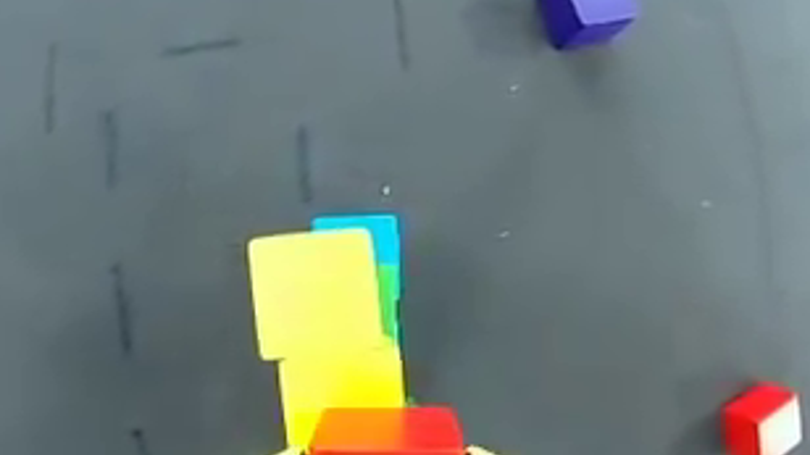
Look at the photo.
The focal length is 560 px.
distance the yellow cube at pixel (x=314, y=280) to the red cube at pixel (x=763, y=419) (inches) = 9
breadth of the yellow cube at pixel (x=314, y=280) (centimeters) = 3
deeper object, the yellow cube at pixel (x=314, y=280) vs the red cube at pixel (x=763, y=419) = red cube
